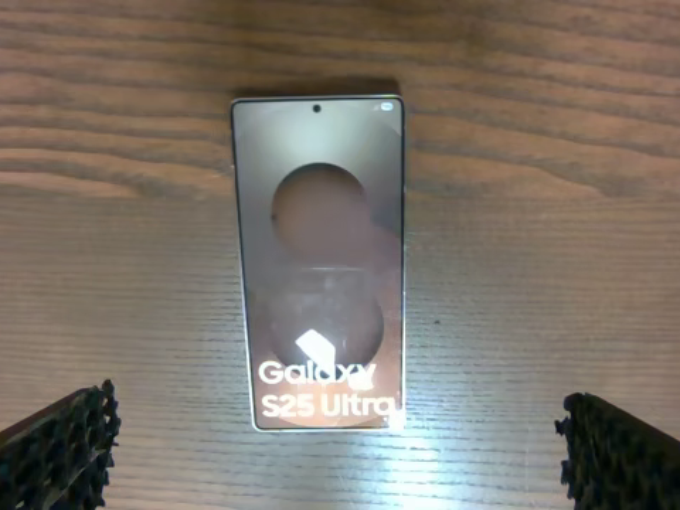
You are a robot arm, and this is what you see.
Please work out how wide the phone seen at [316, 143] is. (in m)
0.075
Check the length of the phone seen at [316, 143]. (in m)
0.160
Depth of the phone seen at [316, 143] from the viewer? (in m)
0.202
